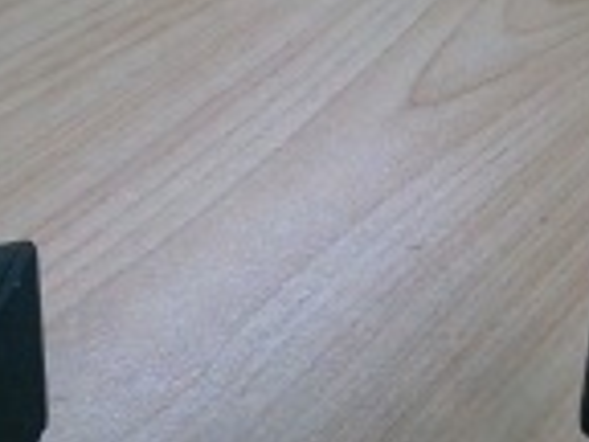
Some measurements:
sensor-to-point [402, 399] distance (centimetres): 12.8
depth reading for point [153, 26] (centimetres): 17.6
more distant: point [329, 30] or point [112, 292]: point [329, 30]
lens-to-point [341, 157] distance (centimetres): 15.7
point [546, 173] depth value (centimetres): 15.8
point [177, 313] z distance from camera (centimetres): 13.4
